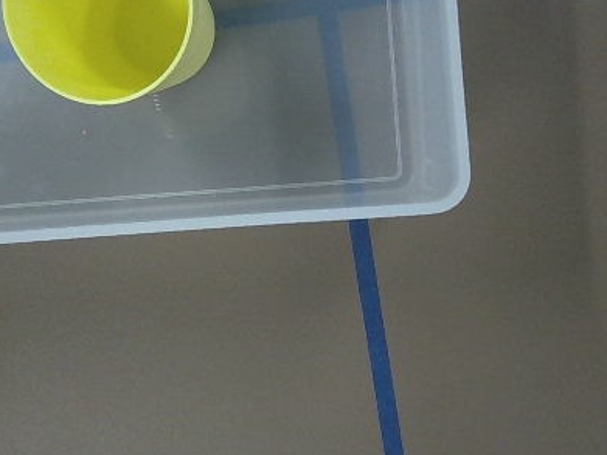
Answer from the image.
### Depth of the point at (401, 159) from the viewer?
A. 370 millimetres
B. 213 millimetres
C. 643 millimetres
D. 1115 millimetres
A

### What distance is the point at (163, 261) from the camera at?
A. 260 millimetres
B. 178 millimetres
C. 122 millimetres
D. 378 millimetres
D

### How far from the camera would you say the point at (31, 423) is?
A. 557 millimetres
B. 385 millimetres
B

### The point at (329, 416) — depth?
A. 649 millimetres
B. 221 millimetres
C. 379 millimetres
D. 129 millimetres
C

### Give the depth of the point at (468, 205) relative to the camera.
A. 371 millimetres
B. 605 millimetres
A

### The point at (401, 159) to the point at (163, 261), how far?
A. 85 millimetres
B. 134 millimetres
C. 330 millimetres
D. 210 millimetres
B

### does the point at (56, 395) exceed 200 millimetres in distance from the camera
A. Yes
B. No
A

